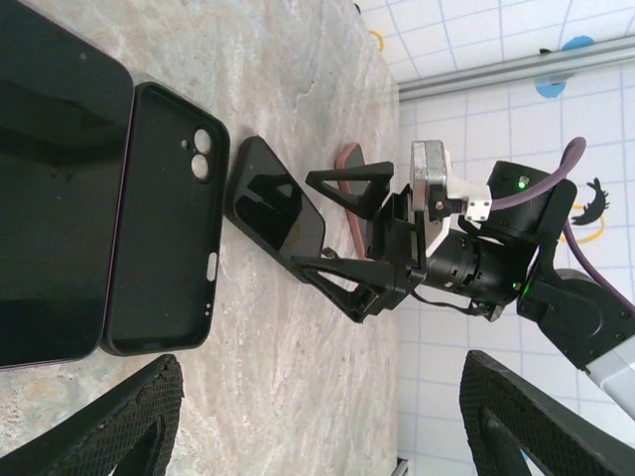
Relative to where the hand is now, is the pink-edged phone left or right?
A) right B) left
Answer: A)
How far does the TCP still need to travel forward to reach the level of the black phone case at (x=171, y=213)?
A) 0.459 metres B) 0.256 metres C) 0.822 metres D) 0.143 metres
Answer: D)
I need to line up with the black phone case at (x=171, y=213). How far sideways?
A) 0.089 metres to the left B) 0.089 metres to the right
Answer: A)
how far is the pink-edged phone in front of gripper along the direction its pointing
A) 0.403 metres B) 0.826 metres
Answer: A)
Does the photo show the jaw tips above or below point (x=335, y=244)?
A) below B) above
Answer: A)
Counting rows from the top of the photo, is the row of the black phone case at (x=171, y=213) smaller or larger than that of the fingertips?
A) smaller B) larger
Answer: A)
